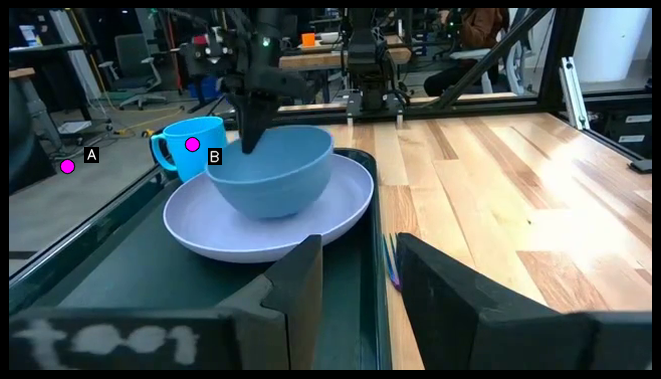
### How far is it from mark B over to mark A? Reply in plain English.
Around 290.1 centimeters.

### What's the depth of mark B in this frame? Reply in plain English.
About 46.5 centimeters.

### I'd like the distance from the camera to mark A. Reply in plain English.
Looks like 260.8 centimeters.

